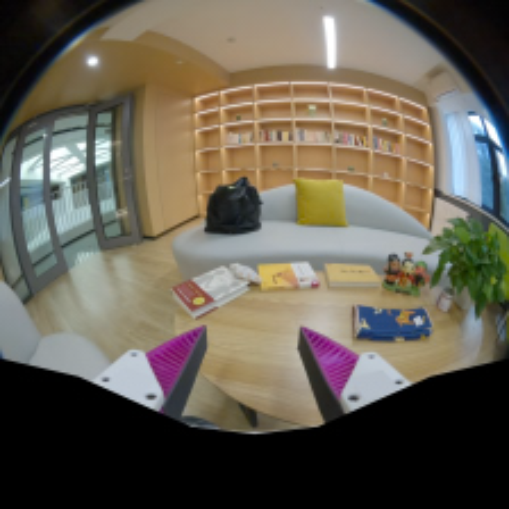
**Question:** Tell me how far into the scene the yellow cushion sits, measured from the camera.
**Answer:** 1.42 meters.

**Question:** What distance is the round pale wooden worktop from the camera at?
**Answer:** 0.47 meters.

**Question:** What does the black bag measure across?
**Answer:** 0.35 meters.

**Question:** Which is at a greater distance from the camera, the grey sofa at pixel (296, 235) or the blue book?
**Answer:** The grey sofa.

